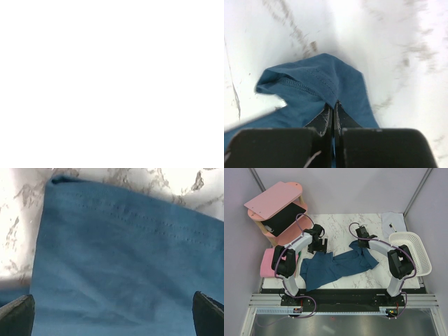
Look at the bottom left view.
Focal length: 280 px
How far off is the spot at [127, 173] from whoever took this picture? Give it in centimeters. About 16.2 centimeters
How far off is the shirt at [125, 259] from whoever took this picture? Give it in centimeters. About 18.4 centimeters
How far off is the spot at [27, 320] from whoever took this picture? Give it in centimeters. About 13.7 centimeters
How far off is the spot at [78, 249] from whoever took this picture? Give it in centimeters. About 18.0 centimeters
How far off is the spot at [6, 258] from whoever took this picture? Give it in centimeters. About 18.9 centimeters
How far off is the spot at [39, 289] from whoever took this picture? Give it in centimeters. About 19.2 centimeters
